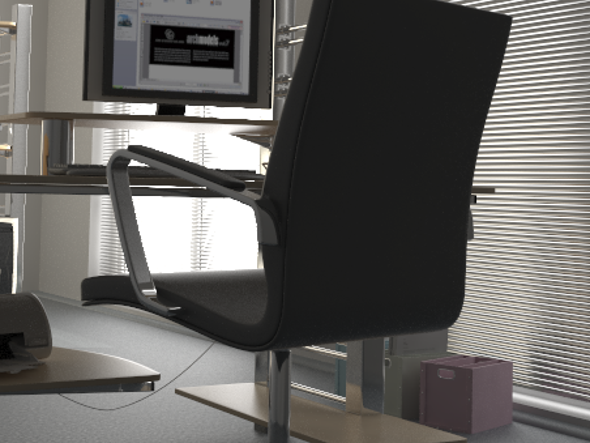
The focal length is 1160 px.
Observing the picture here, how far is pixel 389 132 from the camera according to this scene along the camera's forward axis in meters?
1.97

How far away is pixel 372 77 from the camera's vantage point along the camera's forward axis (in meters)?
1.89

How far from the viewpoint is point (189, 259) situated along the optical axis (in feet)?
20.0

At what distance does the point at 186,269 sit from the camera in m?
5.86

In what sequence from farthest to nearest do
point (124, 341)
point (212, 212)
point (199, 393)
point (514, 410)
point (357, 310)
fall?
1. point (212, 212)
2. point (124, 341)
3. point (514, 410)
4. point (199, 393)
5. point (357, 310)

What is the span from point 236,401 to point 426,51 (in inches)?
58.9

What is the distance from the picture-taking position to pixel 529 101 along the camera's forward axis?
384cm

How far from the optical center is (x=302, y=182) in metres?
1.85

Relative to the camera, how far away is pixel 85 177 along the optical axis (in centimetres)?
232

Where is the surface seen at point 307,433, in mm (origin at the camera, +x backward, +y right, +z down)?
(-2815, 28, 501)

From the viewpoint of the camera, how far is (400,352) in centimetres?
379

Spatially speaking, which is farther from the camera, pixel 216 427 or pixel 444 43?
pixel 216 427

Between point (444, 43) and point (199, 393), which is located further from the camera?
point (199, 393)

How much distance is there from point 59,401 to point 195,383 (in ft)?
1.98

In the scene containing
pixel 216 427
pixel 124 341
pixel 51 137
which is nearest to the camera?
pixel 51 137

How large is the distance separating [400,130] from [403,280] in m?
0.27

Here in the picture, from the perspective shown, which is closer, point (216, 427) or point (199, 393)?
point (199, 393)

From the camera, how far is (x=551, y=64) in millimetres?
3753

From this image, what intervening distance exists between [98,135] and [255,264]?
1.72 m

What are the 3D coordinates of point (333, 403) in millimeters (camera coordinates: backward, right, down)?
(-3983, 127, 608)

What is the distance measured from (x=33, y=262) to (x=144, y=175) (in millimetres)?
5149

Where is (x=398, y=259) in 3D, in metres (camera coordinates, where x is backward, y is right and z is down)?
(-2.05, 0.18, 0.06)

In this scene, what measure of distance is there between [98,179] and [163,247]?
159 inches
